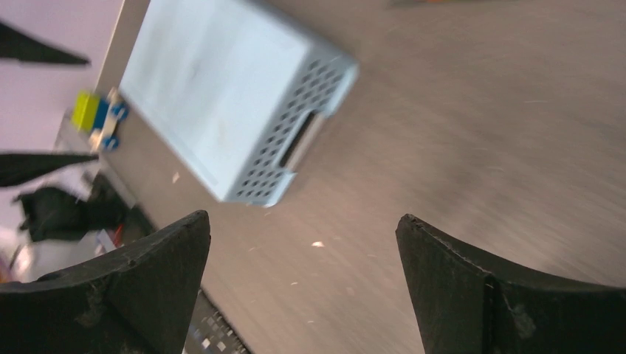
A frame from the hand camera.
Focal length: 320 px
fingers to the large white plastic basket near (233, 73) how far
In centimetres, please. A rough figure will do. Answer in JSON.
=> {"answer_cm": 25}
